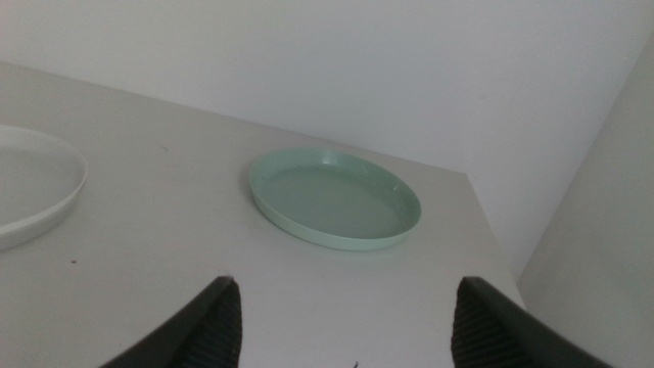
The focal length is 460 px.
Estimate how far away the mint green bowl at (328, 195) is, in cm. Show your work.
True span ≈ 18.1 cm
Edges: (249, 178), (418, 220)
Apparent span = sqrt((418 - 249)^2 + (220 - 178)^2) = 174 px
Depth = focal length * true span / apparent span = 460 * 18.1 / 174 = 47.9 cm
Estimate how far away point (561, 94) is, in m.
0.61
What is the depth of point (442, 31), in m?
0.58
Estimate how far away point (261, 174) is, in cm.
50.7
